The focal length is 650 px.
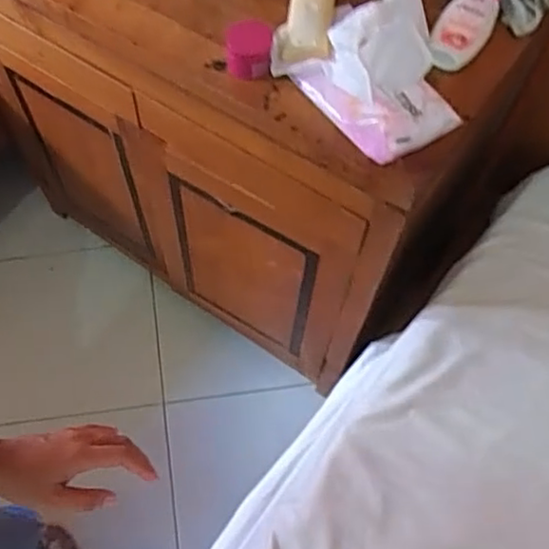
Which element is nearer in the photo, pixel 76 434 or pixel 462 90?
pixel 76 434

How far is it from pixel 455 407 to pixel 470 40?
0.43m

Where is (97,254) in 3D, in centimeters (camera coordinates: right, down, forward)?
(-40.5, -4.6, 145.0)

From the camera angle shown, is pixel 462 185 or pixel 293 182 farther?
pixel 462 185

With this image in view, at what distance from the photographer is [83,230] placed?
1484 millimetres

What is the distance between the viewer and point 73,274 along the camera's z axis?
144.0 cm

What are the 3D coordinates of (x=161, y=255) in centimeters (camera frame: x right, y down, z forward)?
(-22.9, -3.9, 129.9)

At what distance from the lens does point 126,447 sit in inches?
22.07

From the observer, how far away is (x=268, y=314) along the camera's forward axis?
1187 mm

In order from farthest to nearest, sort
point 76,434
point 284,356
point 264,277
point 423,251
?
point 284,356 > point 423,251 > point 264,277 > point 76,434

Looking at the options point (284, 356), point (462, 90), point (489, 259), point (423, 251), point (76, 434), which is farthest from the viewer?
point (284, 356)

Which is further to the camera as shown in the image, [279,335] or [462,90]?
[279,335]

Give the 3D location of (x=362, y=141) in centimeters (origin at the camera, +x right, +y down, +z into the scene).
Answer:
(9.0, -14.0, 71.4)

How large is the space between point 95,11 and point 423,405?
648mm

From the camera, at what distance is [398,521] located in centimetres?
77.7

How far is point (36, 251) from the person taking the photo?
1463mm

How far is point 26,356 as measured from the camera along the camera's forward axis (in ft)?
4.55

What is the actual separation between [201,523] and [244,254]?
22.00 inches

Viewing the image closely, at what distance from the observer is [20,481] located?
0.52 m

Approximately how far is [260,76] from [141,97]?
192 millimetres

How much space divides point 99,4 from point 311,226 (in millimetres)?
391

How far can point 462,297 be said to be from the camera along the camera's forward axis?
0.92 meters

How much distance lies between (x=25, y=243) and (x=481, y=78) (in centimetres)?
108.1
